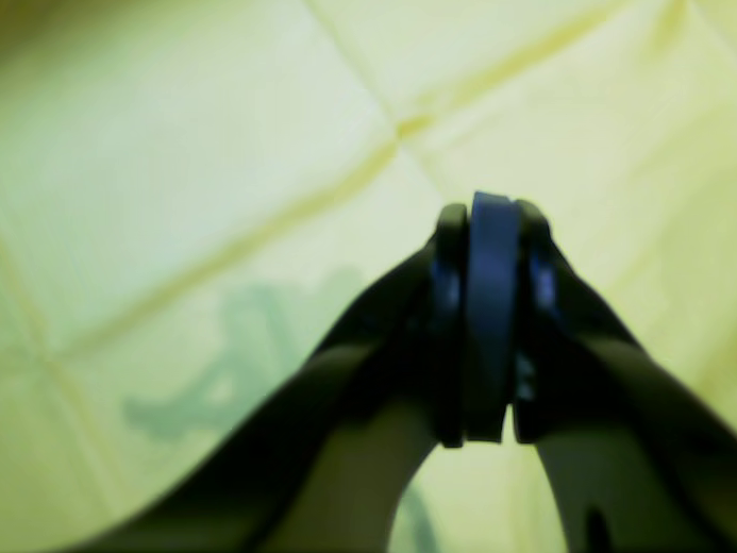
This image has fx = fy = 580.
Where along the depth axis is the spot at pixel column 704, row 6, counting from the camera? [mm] 357 mm
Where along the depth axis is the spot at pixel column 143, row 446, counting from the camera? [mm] 373 mm
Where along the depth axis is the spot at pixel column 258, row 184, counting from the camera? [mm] 391 mm
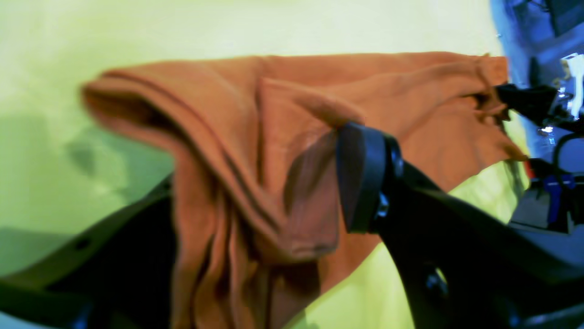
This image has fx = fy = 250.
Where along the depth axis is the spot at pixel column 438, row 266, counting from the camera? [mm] 67 mm
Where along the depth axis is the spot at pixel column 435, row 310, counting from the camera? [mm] 68 mm
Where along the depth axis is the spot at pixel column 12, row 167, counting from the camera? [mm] 93 mm
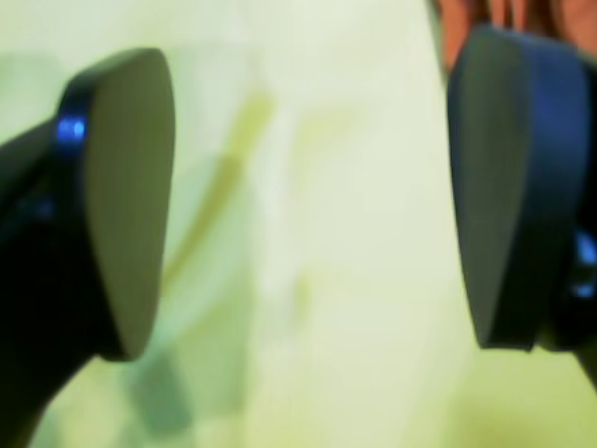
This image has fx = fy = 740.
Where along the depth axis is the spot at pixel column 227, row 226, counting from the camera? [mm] 193 mm
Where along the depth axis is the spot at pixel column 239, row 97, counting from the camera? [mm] 193 mm
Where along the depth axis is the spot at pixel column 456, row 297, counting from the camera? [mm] 220 mm
